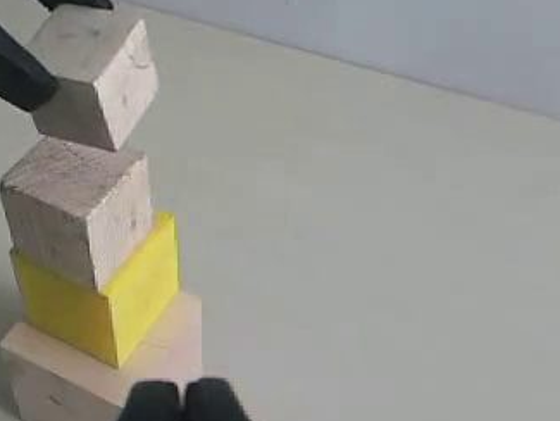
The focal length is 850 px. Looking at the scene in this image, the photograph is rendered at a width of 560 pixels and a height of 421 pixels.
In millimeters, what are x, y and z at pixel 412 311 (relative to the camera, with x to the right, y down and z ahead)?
(85, 66, 571)

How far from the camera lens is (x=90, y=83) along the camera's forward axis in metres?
0.299

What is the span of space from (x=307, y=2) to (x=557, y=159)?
241mm

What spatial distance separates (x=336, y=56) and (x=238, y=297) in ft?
0.946

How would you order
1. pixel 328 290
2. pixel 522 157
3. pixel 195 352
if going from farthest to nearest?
pixel 522 157
pixel 328 290
pixel 195 352

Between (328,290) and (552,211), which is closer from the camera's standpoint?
(328,290)

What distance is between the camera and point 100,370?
430 millimetres

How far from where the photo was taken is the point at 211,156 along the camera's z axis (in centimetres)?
67.6

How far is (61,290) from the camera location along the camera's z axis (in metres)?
0.405

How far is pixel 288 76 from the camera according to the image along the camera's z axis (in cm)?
75.2

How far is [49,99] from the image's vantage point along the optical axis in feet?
1.003

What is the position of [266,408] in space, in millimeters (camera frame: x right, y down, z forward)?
(-9, 118, 514)

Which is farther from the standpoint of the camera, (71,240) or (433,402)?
(433,402)

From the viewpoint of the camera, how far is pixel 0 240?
23.84 inches

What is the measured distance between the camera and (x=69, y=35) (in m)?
0.314

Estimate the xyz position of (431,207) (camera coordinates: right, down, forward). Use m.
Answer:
(0.109, -0.002, 0.641)

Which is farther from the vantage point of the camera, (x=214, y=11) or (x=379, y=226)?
(x=214, y=11)

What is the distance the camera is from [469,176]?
66.5 cm

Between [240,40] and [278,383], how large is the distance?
37.5 cm

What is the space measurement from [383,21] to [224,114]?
0.498ft

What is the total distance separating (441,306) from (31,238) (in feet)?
0.967

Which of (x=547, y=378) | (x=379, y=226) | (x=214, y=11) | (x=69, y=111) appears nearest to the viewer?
(x=69, y=111)

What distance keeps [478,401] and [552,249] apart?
142 millimetres
